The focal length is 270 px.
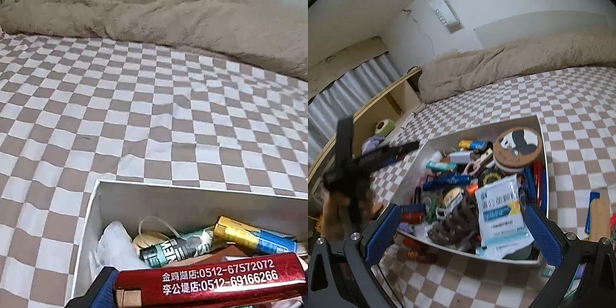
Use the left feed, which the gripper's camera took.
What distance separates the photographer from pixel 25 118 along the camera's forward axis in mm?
433

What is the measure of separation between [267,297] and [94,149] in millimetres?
349

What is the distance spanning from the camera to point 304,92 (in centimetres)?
70.3

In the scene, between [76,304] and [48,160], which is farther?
[48,160]

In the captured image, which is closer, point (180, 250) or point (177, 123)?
point (180, 250)

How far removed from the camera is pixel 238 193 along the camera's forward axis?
225mm

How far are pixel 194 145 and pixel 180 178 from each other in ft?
0.25

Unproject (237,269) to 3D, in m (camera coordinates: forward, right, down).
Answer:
(0.096, 0.032, 0.045)

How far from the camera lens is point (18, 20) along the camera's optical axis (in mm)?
678

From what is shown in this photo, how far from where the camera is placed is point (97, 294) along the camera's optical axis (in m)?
0.09

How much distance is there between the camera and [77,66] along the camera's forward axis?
59.8 cm

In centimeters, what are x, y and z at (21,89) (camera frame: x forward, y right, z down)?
(49.2, -26.8, -13.4)

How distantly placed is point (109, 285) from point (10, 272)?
21.5cm

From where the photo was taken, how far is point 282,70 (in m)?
0.75

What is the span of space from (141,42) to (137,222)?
0.65 meters

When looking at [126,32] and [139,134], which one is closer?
[139,134]

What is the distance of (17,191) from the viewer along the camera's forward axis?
32.7 centimetres

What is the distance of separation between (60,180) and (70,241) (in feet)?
0.30

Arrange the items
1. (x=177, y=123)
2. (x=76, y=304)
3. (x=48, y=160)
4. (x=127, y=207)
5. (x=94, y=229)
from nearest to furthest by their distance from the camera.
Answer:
(x=76, y=304) < (x=94, y=229) < (x=127, y=207) < (x=48, y=160) < (x=177, y=123)

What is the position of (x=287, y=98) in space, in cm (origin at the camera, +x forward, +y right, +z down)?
(64.7, 34.2, -15.8)

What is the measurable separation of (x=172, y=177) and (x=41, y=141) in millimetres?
210

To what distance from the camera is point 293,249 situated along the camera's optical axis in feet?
0.69

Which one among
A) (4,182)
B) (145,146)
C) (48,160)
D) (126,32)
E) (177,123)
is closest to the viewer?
(4,182)
